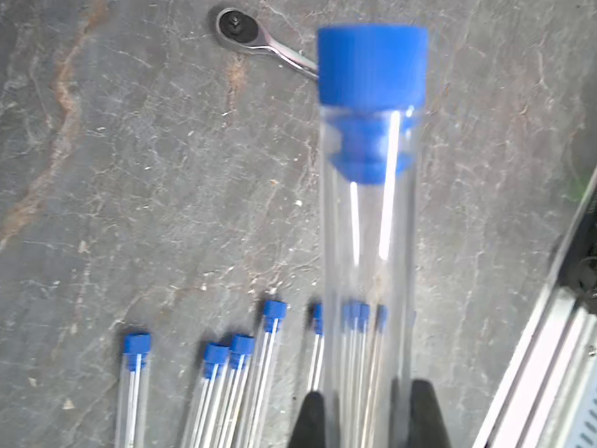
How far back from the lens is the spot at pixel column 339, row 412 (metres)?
Roughly 0.074 m.

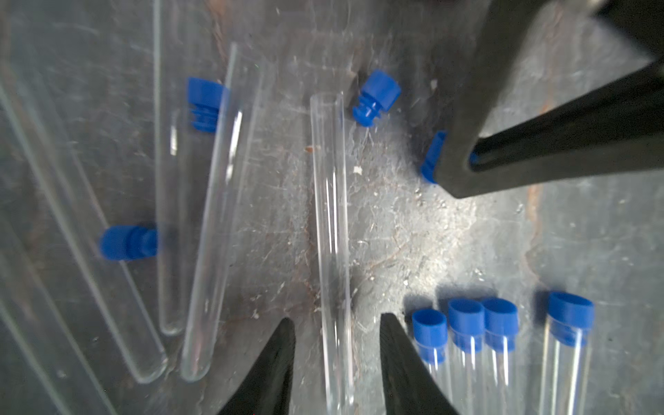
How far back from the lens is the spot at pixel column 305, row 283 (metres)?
Roughly 0.118 m.

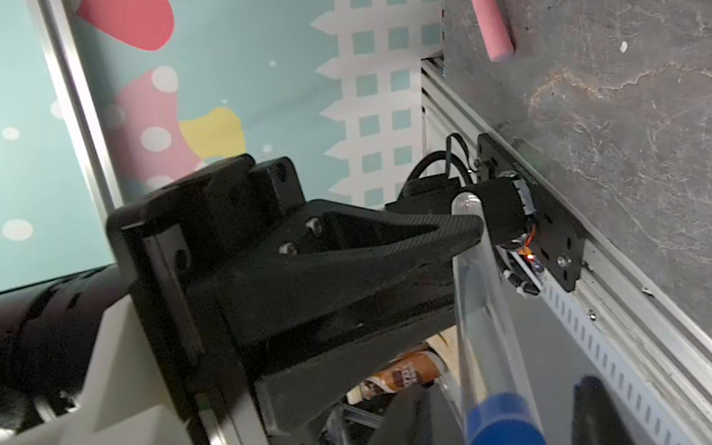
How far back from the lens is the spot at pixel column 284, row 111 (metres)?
Roughly 0.757 m.

